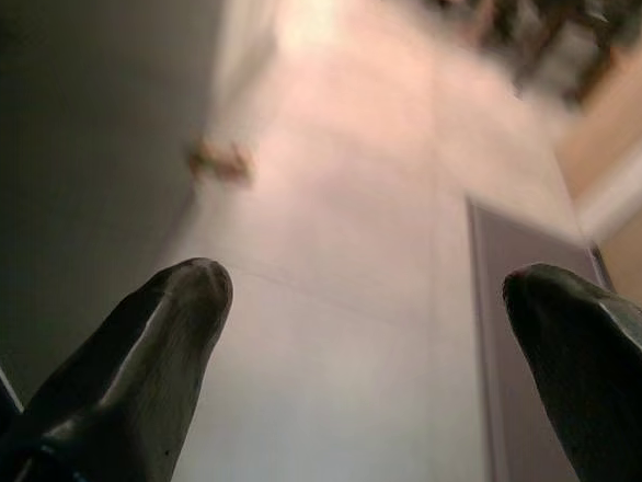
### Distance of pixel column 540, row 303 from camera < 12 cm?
yes

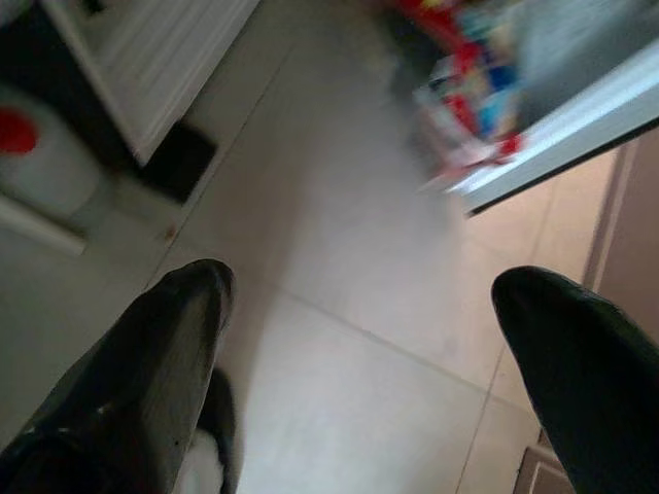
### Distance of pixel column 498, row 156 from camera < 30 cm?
no

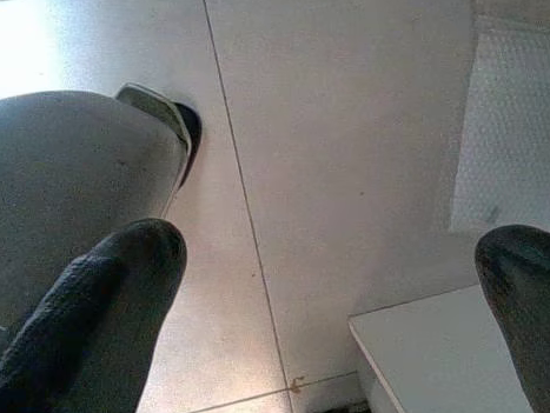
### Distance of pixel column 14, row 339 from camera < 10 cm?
yes

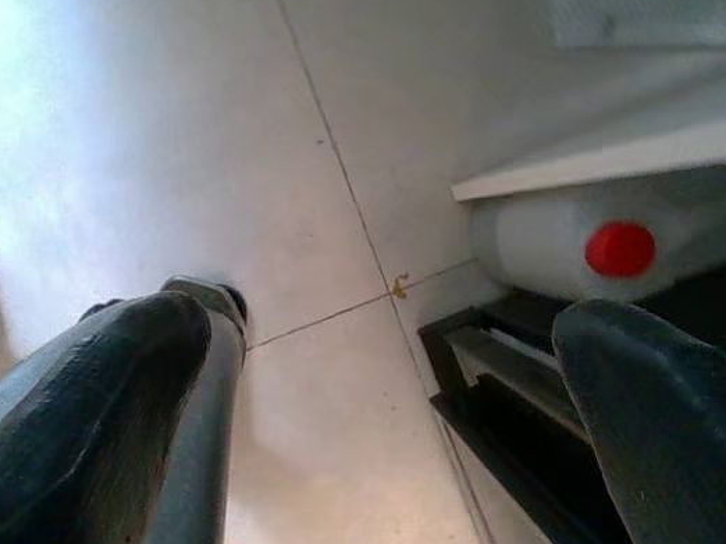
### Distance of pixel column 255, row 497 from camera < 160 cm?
yes

